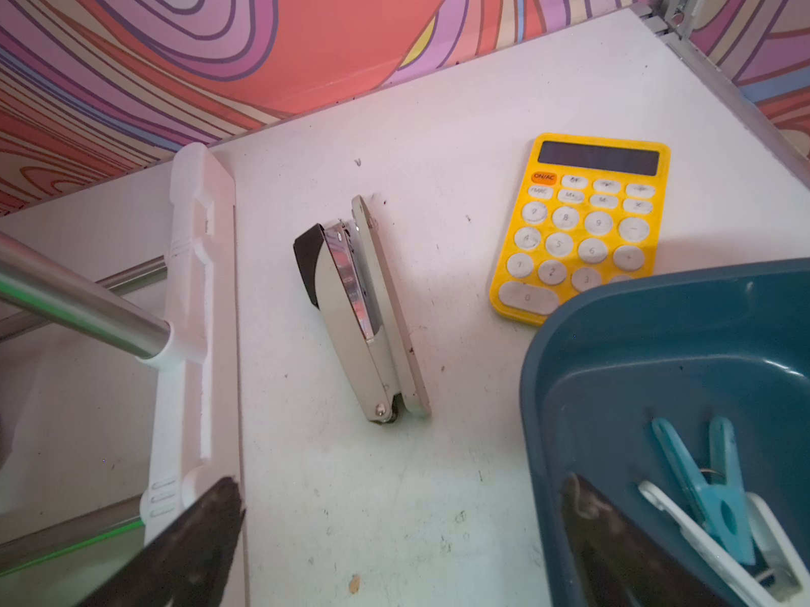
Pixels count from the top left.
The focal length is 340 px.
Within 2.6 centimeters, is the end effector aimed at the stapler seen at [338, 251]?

Nope.

